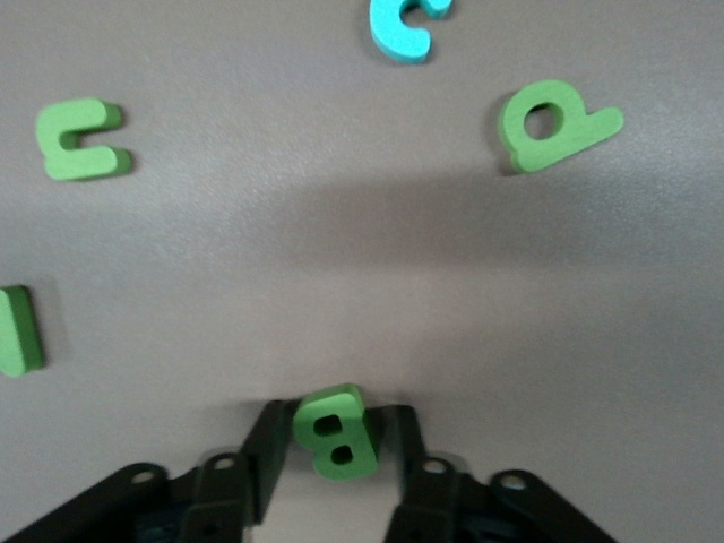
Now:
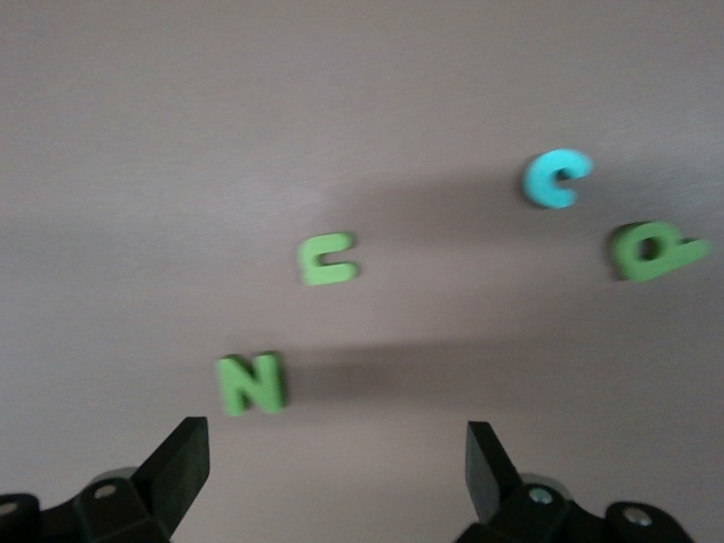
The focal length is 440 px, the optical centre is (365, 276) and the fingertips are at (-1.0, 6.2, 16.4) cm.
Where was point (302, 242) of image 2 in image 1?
[42, 111]
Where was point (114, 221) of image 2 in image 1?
out of view
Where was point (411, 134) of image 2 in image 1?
out of view
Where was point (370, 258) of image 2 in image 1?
[147, 141]
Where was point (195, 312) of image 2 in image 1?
out of view
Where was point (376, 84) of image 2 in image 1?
out of view
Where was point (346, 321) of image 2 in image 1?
[118, 237]
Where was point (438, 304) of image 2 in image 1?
[251, 211]
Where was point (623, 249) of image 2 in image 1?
[511, 121]
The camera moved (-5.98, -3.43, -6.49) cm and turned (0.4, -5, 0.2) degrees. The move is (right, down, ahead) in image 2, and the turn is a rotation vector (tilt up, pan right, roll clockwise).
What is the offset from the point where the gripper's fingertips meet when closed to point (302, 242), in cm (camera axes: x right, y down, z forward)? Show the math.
Same point in image 1: (42, 111)
Lens distortion: small
Corrected for the turn = (42, 111) rotated by (-0.4, 5, -0.2) degrees = (98, 125)
Disparity in x = 98 − 302 = -204 px
Pixels from centre = 98 − 365 = -267 px
Depth = (focal length × move right − pixels from centre × move ahead) ÷ disparity = (440 × (-5.98) − (-267) × (-6.49)) ÷ (-204) = (-2631.2 − 1732.83) ÷ (-204) = -4364.03 ÷ (-204) = 21.4 cm
Right of the camera = (x − centre x) × depth ÷ focal length = (302 − 365) × 21.4 ÷ 440 = -3.1 cm
Down from the camera = (y − centre y) × depth ÷ focal length = (242 − 276) × 21.4 ÷ 440 = -1.7 cm
Offset = (right, down, depth) − fingertips = (-3.1, -1.7, 21.4) − (-1.0, 6.2, 16.4) = (-2.1, -7.9, 5.0) cm
Between the fingers? no
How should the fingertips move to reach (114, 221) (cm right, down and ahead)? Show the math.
Same point in image 1: out of view, so can't triangulate
Estimated depth ≈ 22.0 cm
Right of the camera ≈ -12.7 cm
Down from the camera ≈ -2.8 cm
Offset = (right, down, depth) − fingertips = (-12.7, -2.8, 22.0) − (-1.0, 6.2, 16.4) = (-11.7, -9.0, 5.6) cm
Between the fingers? no
